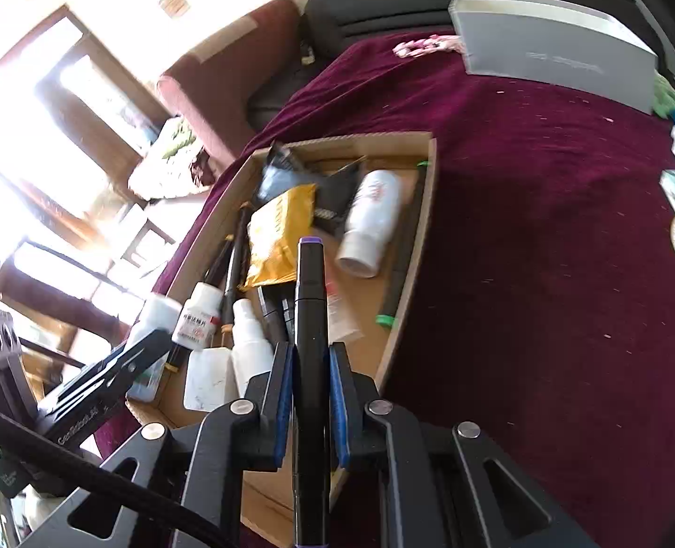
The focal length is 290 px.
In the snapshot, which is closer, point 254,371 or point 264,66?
point 254,371

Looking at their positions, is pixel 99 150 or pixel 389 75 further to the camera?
pixel 99 150

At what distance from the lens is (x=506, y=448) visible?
0.120m

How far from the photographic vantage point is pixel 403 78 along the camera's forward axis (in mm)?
323

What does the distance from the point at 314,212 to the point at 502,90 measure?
27.8cm

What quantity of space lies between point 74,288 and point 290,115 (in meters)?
2.914

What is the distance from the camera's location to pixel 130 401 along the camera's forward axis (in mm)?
194

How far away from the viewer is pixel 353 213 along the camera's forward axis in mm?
199

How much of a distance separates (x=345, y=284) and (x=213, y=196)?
24.7 cm

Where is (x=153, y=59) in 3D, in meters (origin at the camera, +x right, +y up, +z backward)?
(-1.630, 2.040, -1.723)

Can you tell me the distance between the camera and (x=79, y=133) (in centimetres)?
163.9

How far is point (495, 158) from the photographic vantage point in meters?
0.215

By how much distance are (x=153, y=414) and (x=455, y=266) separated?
0.278 meters

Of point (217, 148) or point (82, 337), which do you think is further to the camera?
point (82, 337)

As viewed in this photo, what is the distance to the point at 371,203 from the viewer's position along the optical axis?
19.5 centimetres

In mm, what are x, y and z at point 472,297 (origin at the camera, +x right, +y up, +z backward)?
(87, -14, -173)

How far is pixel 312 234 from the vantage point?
0.737 feet

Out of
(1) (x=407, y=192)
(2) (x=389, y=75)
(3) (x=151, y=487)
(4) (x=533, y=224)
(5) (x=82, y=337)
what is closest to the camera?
(3) (x=151, y=487)

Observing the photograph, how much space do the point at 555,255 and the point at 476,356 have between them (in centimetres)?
9.2

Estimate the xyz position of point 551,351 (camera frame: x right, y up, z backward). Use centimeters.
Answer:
(13.0, -4.4, -13.5)

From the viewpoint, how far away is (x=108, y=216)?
223.1 centimetres

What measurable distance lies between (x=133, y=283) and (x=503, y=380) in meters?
1.148

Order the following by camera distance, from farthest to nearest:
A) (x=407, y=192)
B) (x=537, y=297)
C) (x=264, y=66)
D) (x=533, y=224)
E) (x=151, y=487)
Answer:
(x=264, y=66) → (x=407, y=192) → (x=533, y=224) → (x=537, y=297) → (x=151, y=487)
